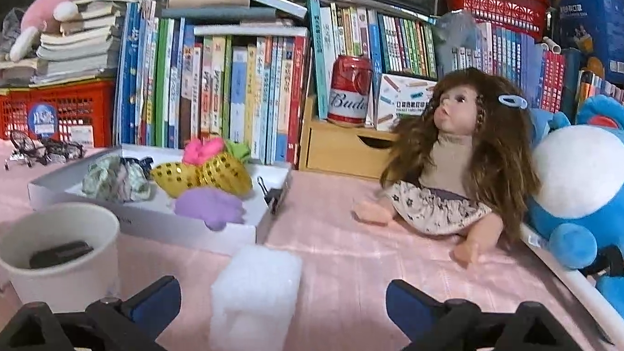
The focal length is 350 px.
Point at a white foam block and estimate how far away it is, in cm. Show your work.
Location: (254, 302)
Edges: (211, 296), (295, 312)
Apparent size = √((295 − 211)² + (312 − 296)²) = 86 px
True size ≈ 4.8 cm
Depth = focal length × true size / apparent size = 350 × 4.8 / 86 = 19.5 cm
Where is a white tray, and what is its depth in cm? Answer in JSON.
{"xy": [179, 223], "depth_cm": 30.7}
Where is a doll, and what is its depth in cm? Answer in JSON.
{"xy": [451, 166], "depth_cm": 39.0}
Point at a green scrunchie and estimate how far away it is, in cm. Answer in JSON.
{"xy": [115, 181], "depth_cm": 37.0}
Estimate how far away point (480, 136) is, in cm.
36.6
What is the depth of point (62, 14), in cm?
50.3
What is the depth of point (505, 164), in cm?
32.0
